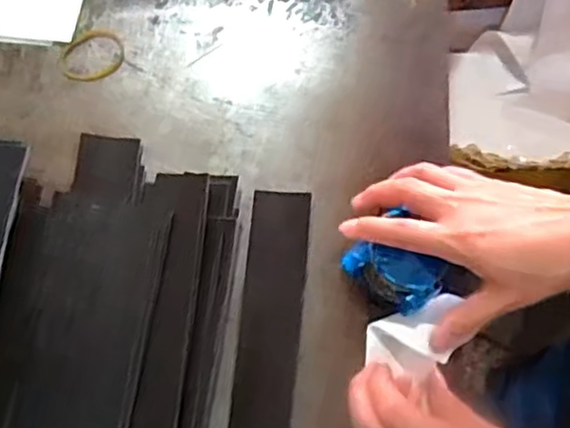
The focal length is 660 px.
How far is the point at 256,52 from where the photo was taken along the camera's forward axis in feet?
1.738

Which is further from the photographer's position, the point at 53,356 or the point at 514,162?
the point at 514,162

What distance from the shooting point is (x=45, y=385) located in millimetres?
499

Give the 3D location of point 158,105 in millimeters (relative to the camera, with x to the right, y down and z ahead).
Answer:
(-100, -86, 522)

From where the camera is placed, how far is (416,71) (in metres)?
0.534

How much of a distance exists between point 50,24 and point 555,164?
540mm

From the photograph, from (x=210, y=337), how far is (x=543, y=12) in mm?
840

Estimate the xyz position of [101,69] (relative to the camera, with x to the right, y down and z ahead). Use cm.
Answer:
(-14.7, -11.6, 52.9)

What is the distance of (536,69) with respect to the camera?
3.628 feet

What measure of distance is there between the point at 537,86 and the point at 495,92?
0.073m

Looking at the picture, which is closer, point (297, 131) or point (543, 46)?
point (297, 131)

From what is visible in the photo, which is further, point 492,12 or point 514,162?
point 492,12

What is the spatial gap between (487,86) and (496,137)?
0.089 meters

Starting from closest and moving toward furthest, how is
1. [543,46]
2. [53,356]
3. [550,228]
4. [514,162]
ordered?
[550,228] < [53,356] < [514,162] < [543,46]

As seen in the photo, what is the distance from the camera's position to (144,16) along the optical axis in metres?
0.541

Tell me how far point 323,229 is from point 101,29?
246mm

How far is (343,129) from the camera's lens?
51.0 centimetres

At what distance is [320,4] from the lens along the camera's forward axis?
540 mm

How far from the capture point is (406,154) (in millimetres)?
511

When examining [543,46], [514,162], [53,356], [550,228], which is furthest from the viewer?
[543,46]

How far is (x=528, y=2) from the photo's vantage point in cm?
104.1

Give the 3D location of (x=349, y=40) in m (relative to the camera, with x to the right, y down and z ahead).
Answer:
(0.052, -0.141, 0.532)

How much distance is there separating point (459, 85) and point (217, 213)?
2.465 ft
